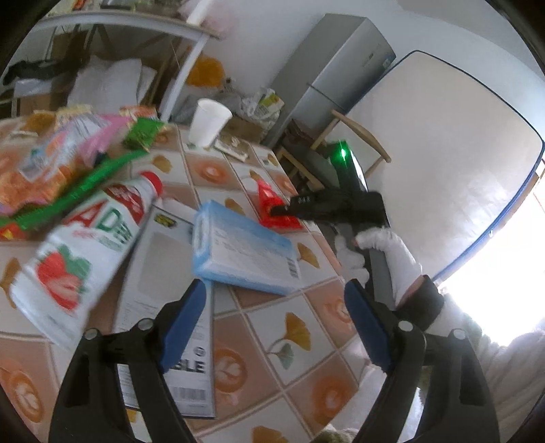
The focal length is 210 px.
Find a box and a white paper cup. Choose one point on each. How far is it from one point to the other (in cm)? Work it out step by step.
Box: at (235, 251), depth: about 19.0 cm
White paper cup: at (211, 117), depth: about 33.2 cm
Difference across the image: about 23.9 cm
Depth difference = 33.2 - 19.0 = 14.2 cm
Straight-line distance = sqrt(difference across the image^2 + depth difference^2) = sqrt(23.9^2 + 14.2^2) = 27.8 cm
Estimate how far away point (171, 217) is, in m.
0.198
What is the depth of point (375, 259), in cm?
21.6
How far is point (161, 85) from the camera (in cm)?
104.5
